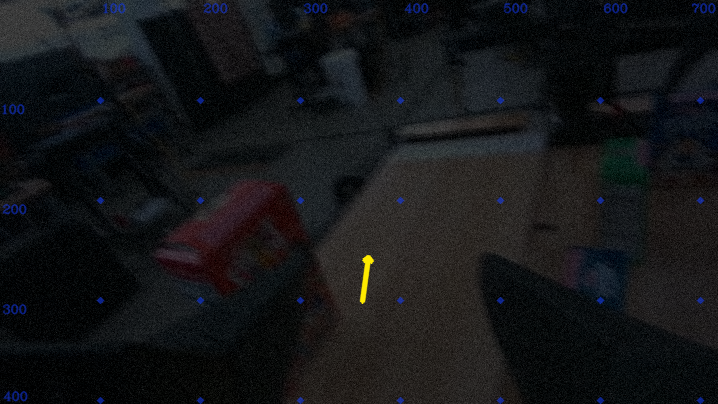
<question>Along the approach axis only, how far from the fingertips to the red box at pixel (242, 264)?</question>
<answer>76 mm.</answer>
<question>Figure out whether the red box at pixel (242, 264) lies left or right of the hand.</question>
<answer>Left.</answer>
